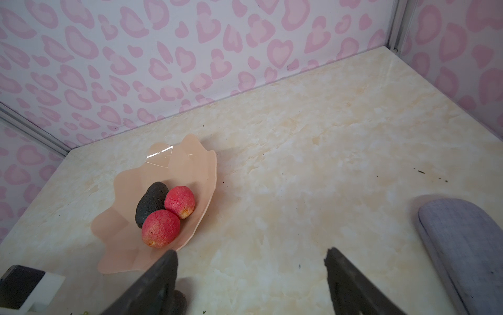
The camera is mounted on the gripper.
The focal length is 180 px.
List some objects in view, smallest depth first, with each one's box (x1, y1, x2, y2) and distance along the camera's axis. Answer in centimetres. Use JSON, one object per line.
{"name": "red round fruit", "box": [142, 209, 181, 248], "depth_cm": 27.5}
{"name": "red round fruit", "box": [164, 186, 195, 219], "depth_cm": 30.7}
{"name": "dark green avocado", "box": [135, 182, 169, 228], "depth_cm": 32.5}
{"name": "pink scalloped bowl", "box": [91, 134, 217, 274], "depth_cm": 39.6}

